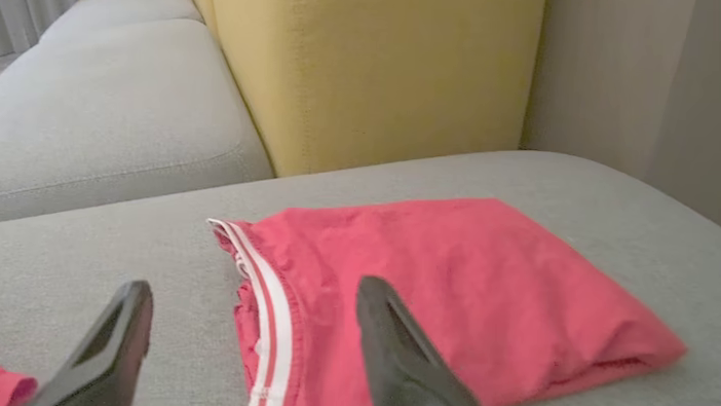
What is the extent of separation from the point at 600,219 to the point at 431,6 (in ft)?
0.969

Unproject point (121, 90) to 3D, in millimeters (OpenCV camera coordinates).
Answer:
(-397, -192, 808)

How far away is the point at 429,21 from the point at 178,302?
0.430 m

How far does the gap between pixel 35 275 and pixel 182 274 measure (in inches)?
4.57

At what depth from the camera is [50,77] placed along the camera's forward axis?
0.904 meters

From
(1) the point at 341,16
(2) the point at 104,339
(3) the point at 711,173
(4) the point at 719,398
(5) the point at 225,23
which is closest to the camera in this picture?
(2) the point at 104,339

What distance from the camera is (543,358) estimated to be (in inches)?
10.28

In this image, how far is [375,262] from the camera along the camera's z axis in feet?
0.982

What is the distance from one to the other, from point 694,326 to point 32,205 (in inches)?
25.81

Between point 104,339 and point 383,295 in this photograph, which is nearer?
point 104,339

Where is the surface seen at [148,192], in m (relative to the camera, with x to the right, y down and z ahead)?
(-0.274, -0.016, 0.626)

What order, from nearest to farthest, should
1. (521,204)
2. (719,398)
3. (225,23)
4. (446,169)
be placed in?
(719,398) < (521,204) < (446,169) < (225,23)

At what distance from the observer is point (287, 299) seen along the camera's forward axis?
0.873 feet

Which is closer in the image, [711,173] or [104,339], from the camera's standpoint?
[104,339]

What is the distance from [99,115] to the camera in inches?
27.73

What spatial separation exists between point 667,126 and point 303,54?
0.371m

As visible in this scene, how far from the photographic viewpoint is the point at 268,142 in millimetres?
747

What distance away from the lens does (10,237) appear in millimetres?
391

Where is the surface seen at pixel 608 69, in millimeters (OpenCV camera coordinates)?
(252, -137, 607)

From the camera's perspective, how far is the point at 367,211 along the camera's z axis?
34.2cm

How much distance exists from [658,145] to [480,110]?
0.610 feet

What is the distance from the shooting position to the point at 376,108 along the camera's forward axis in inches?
24.58
